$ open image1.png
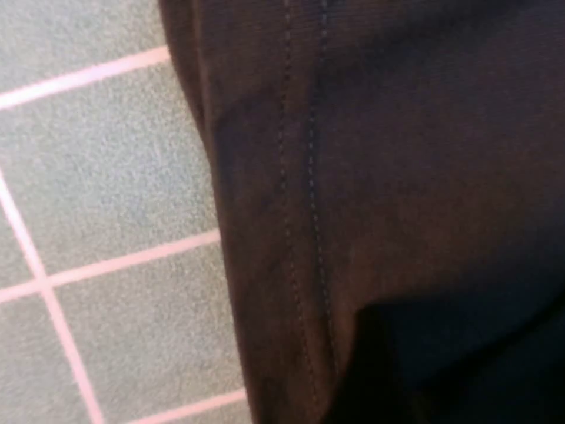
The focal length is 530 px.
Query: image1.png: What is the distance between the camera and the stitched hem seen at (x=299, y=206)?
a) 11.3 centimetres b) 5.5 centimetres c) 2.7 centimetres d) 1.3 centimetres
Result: a)
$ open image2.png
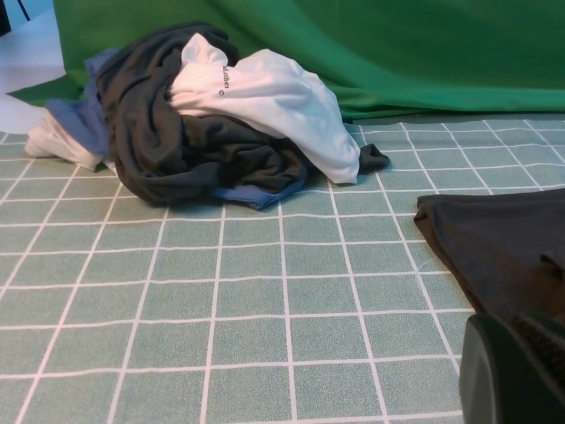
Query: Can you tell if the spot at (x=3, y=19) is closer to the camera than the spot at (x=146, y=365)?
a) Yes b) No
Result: b)
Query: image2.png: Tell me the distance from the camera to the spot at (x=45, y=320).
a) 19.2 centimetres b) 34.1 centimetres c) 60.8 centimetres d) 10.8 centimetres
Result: b)
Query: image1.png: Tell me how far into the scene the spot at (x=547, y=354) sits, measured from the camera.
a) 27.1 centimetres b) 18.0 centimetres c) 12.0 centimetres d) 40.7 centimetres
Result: c)
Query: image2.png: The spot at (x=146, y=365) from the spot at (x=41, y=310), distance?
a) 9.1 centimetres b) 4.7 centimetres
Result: a)
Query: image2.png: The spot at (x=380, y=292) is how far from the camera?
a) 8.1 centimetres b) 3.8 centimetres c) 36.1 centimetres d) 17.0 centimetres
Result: c)
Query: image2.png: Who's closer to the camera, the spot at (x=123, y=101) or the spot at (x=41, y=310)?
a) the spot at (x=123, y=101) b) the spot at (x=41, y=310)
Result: b)
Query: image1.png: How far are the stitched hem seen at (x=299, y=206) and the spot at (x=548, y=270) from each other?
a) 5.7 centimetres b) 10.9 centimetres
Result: a)
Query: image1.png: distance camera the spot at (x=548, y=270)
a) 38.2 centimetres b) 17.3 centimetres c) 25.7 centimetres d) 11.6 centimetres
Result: d)
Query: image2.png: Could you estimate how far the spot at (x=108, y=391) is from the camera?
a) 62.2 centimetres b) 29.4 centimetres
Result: b)
